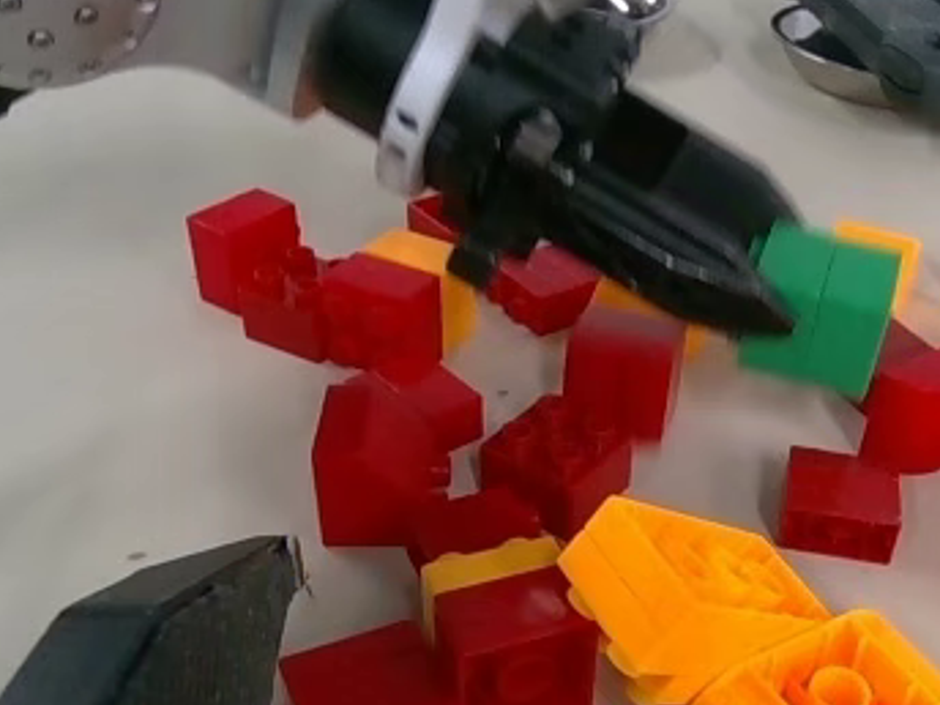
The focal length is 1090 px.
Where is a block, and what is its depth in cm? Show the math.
Pixel: (826, 304)
Opposite edges: (796, 380), (838, 236)
Size in pixels = √((838 − 796)² + (380 − 236)²) = 150 px
True size ≈ 4.2 cm
Distance from the camera = focal length × true size ÷ size in pixels = 1090 × 4.2 ÷ 150 = 30.5 cm
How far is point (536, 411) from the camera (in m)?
0.293
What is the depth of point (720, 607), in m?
0.211
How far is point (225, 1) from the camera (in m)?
0.247
